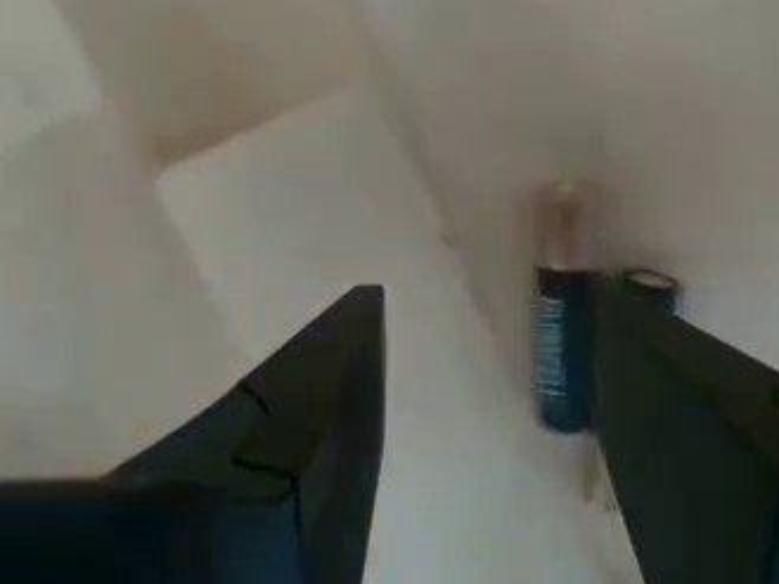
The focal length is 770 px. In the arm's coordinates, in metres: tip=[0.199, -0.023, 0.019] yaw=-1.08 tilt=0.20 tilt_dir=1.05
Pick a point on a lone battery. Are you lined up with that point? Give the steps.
Lone battery: at (559, 336)
Going straight down, the gripper lands at: (492, 255)
Error right in the picture ≈ 0.013 m
Error up in the picture ≈ -0.014 m
Picture right, in the arm's axes = (cos(yaw), sin(yaw)) = (cos(-1.08), sin(-1.08)) = (0.471, -0.882)
Picture up, in the arm's axes = (-sin(yaw), cos(yaw)) = (0.882, 0.471)
Move = error right · picture right + error up · picture up = 0.013 · (0.471, -0.882) + (-0.014) · (0.882, 0.471) = (-0.006, -0.018) m
Goal = tip + move = (0.199, -0.023) + (-0.006, -0.018) = (0.193, -0.041) m
Length of the move = √((-0.006)² + (-0.018)²) = 0.019 m
Lined up (within 0.02 m)? 0.019 < 0.02, so yes
